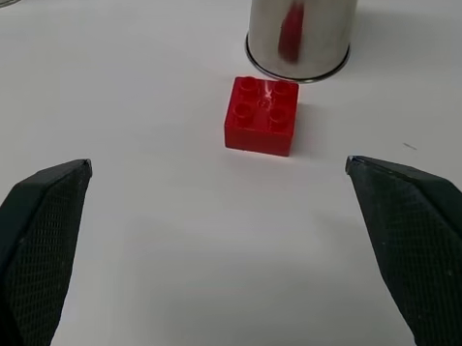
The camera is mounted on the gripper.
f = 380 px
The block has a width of three centimetres.
